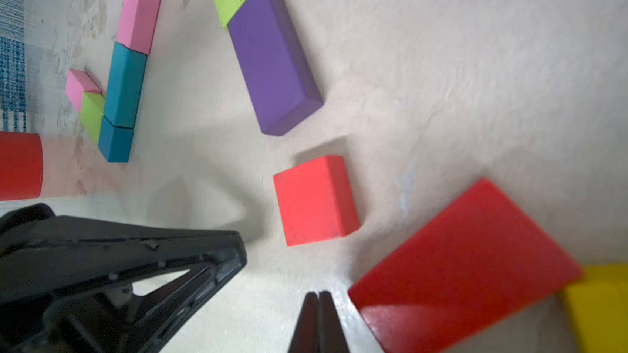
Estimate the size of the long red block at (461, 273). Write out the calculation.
Actual size ≈ 6.0 cm
Edge pixels: (373, 333), (536, 224)
Size in the image = √((536 − 373)² + (333 − 224)²) = 196 px
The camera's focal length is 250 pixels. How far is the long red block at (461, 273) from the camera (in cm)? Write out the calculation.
Depth = focal length × actual size ÷ size in the image = 250 × 6.0 ÷ 196 = 7.7 cm
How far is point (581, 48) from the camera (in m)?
0.070
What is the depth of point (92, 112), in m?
0.241
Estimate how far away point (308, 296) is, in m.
0.092
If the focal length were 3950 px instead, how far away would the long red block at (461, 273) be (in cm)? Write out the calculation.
Depth = focal length × actual size ÷ size in the image = 3950 × 6.0 ÷ 196 = 120.9 cm
